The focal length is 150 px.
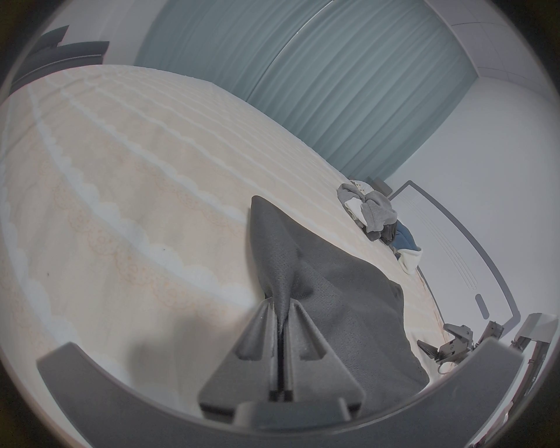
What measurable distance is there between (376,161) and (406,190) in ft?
1.518

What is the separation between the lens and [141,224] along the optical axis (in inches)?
3.30

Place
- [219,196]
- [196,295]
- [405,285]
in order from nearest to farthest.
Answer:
1. [196,295]
2. [219,196]
3. [405,285]

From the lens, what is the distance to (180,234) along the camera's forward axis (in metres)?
0.101

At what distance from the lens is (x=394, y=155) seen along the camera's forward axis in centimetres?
134.1

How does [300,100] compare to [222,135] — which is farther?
[300,100]

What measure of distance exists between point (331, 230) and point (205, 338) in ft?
0.834

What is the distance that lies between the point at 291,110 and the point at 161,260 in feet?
5.109

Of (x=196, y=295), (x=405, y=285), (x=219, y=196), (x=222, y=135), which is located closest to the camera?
(x=196, y=295)

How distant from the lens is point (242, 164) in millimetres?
228

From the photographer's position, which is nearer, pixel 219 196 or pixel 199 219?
pixel 199 219

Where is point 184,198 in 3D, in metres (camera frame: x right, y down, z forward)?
(-0.086, -0.024, 0.123)

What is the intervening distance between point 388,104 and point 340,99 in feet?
1.615

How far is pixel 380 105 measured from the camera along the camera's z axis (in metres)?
1.046

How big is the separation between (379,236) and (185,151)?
0.522 meters

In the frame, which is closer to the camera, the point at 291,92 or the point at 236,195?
the point at 236,195

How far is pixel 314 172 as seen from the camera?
510 mm

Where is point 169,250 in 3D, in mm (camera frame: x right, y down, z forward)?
(-75, 18, 88)

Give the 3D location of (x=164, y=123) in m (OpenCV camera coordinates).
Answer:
(-0.178, -0.155, 0.170)

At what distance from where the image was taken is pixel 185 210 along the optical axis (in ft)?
0.379

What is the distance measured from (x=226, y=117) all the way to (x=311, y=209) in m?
0.352

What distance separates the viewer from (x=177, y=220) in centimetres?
10.6

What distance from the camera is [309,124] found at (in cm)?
126.3
